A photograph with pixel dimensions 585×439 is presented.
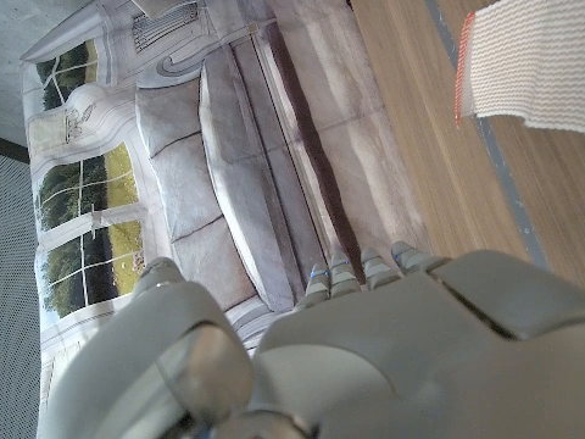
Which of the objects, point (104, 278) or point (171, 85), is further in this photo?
point (171, 85)

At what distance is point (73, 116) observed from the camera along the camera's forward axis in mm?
737

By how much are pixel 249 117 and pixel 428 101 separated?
37.4 cm

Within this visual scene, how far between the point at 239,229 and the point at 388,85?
0.375 metres

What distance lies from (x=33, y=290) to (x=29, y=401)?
1.309ft

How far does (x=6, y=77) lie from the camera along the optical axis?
1005 mm

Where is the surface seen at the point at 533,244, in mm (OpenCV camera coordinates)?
(209, 20, 232)

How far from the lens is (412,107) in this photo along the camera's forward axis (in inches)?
16.53

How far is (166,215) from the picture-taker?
0.617 m

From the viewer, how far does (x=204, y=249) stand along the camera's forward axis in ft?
1.880

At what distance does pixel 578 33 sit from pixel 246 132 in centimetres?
51.9

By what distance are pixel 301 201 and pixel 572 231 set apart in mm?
390

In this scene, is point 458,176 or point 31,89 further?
point 31,89

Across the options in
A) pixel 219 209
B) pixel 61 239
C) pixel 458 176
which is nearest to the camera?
pixel 458 176

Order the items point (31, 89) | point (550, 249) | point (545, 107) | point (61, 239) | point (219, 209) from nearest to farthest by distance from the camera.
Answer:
1. point (545, 107)
2. point (550, 249)
3. point (219, 209)
4. point (61, 239)
5. point (31, 89)

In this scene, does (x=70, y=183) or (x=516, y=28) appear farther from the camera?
(x=70, y=183)

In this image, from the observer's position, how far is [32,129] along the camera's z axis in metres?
0.741

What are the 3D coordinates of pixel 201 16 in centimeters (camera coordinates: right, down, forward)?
(-23.3, -48.0, 71.4)

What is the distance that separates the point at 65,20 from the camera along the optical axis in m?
0.823

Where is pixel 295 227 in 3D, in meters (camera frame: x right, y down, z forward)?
(0.006, 0.014, 0.519)

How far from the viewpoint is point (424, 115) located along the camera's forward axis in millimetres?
382

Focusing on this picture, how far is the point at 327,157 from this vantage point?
557mm

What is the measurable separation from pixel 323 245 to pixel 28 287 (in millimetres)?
1372
